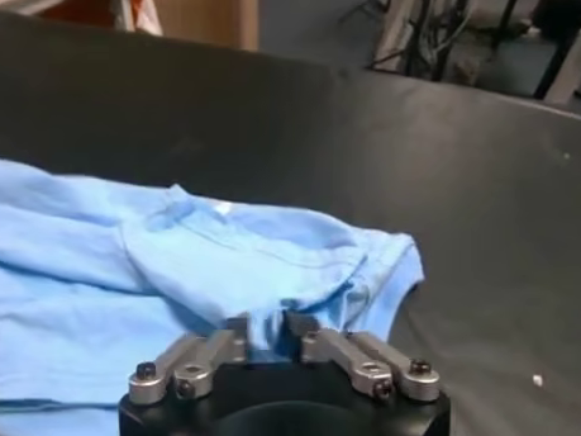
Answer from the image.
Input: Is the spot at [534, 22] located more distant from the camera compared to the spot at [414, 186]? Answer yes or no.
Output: Yes
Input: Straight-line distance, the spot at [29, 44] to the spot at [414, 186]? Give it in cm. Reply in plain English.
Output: Roughly 62.4 centimeters.
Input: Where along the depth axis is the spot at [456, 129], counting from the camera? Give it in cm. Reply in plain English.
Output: I'd say 49.0 centimeters.
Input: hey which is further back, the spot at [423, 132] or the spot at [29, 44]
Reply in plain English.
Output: The spot at [29, 44] is more distant.
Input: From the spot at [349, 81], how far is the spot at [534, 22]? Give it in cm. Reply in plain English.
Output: Around 353.9 centimeters.
